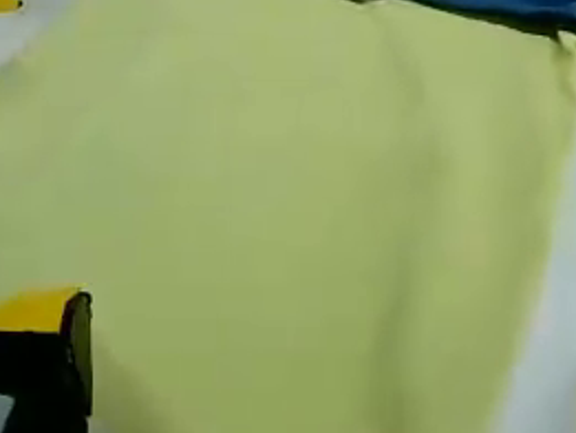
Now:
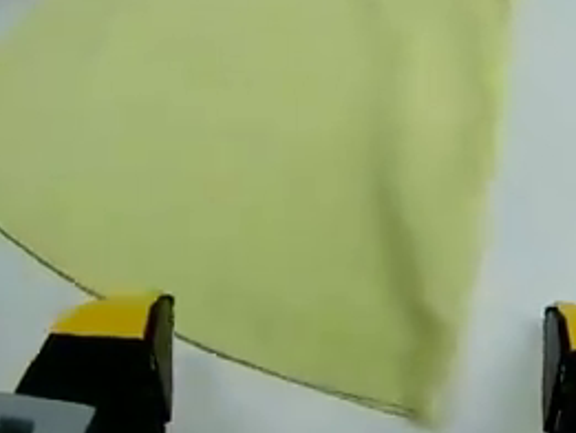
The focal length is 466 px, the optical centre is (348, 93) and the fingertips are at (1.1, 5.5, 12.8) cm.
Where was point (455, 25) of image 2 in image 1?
[514, 117]
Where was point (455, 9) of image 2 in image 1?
[516, 97]
